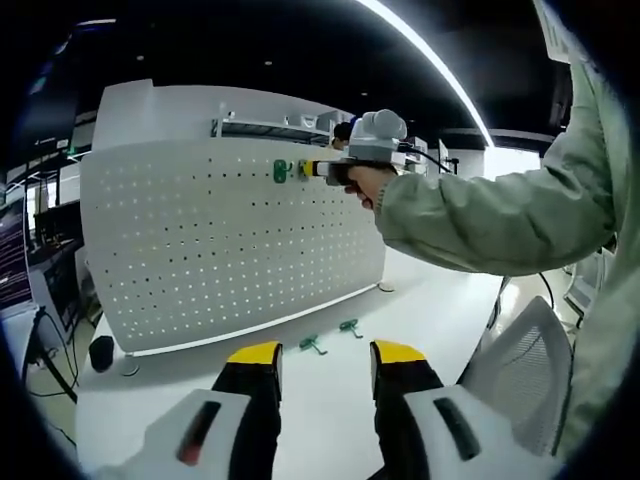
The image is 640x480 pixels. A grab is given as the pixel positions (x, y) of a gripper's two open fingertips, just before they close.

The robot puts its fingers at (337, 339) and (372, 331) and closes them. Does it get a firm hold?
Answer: No

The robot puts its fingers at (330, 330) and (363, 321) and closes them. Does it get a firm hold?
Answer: Yes

